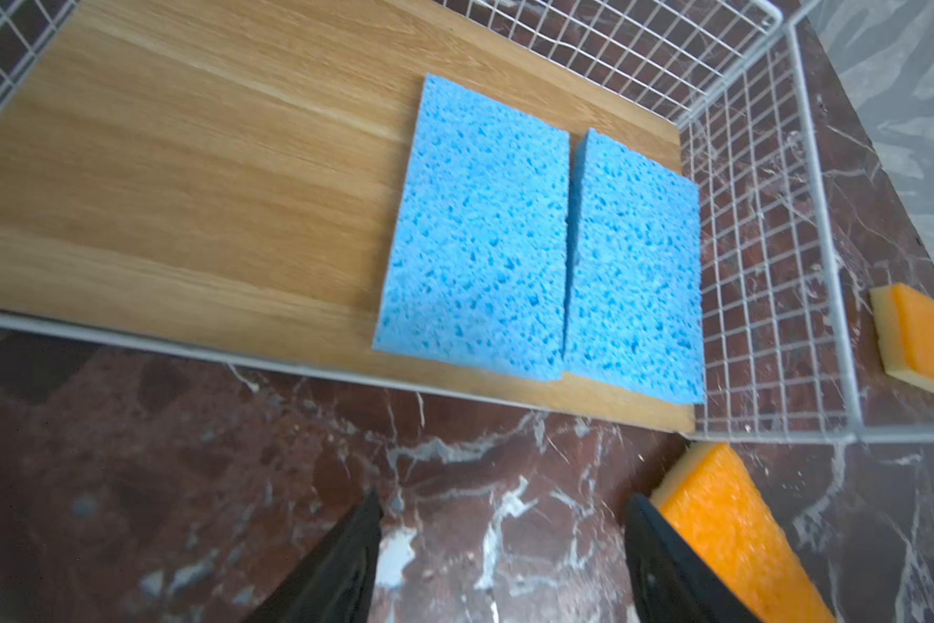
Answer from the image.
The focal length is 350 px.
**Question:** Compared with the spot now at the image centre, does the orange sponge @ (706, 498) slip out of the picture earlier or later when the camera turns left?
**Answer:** Earlier

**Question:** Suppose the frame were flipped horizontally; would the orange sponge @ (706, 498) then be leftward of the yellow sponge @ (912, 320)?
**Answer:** No

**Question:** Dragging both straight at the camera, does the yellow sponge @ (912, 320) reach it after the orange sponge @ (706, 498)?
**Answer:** Yes

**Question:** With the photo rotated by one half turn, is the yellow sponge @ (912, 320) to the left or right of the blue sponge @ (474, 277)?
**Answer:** Left

